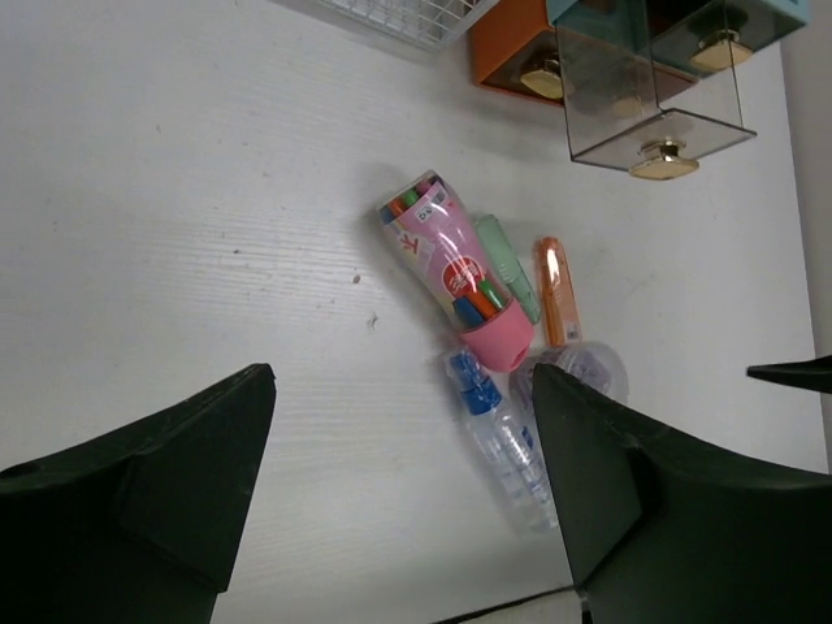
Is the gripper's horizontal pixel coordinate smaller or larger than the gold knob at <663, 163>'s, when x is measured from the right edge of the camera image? Larger
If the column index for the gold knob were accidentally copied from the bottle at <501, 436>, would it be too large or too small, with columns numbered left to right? Too small
